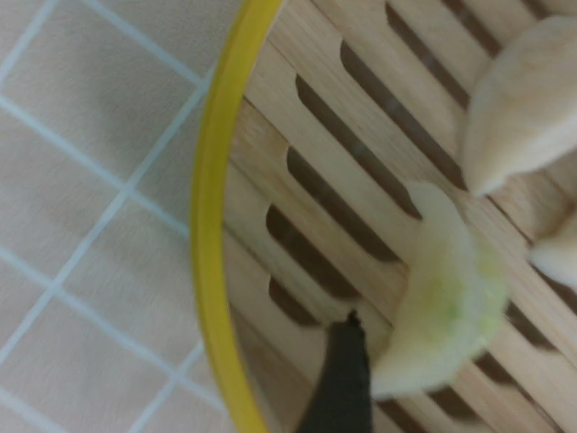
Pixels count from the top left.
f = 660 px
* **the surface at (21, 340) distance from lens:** 21.2 cm
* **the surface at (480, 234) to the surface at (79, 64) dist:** 12.5 cm
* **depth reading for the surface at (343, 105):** 17.0 cm
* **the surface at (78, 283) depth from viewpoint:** 20.9 cm
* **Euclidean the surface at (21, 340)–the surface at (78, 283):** 2.7 cm
